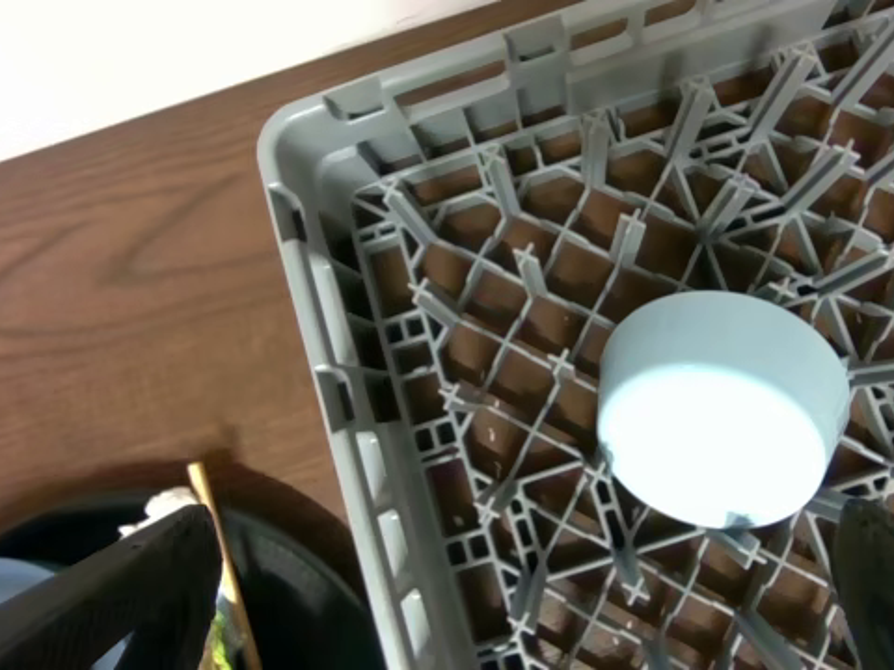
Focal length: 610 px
Question: width check, the white bowl at (723, 402) vs 16 centimeters: is it wider
True or false?
Answer: False

